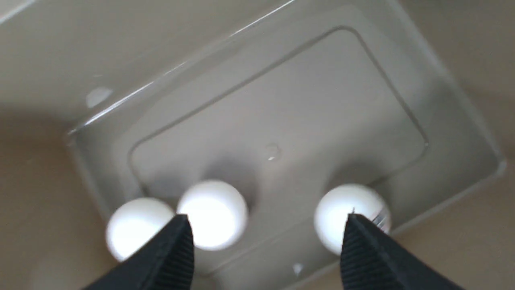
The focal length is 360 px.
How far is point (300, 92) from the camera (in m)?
0.24
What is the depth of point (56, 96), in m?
0.22
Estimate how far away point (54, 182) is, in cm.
21.8
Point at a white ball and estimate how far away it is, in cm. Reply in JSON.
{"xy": [213, 206], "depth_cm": 20.3}
